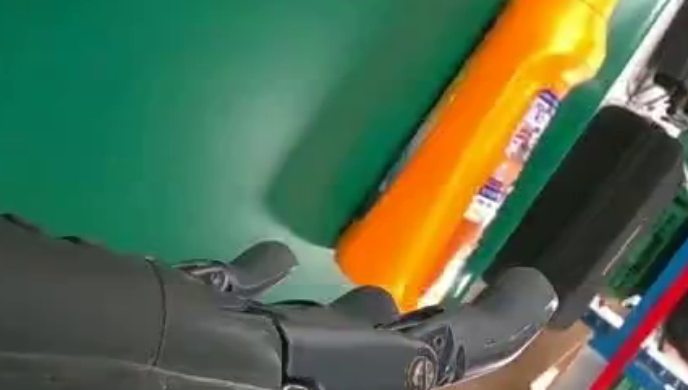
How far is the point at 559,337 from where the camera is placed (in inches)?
36.37

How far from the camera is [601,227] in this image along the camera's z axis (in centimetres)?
73.8

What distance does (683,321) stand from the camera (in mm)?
2702

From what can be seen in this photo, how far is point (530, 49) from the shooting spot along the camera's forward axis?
1.402ft

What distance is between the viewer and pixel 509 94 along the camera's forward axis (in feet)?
1.421
